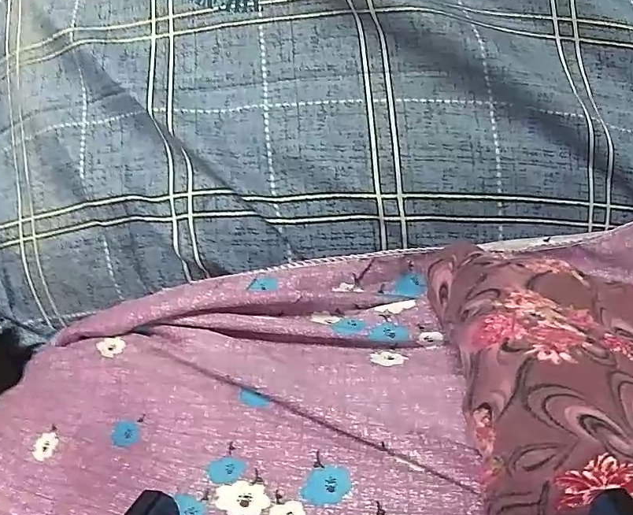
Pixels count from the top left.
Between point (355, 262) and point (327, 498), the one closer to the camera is point (327, 498).
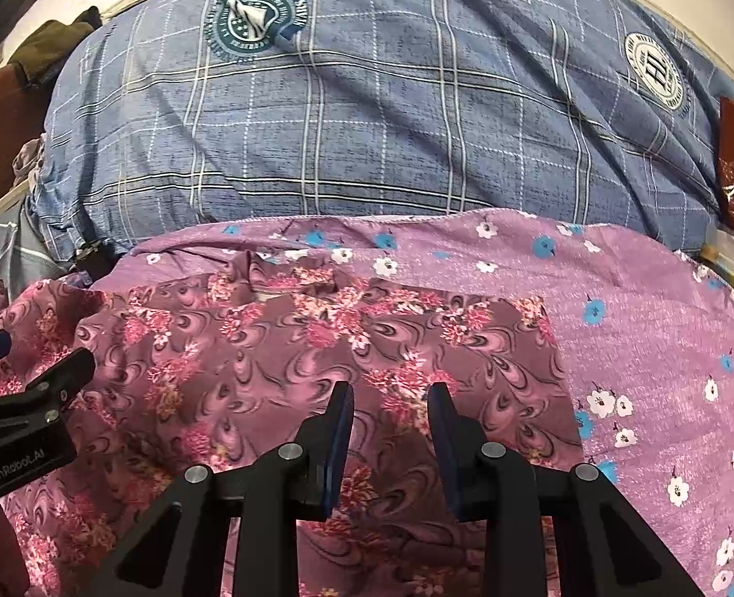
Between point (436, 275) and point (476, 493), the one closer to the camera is point (476, 493).
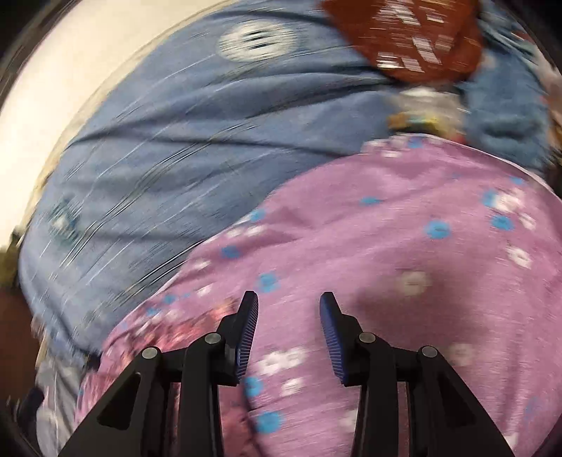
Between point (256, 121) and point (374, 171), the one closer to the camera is point (374, 171).
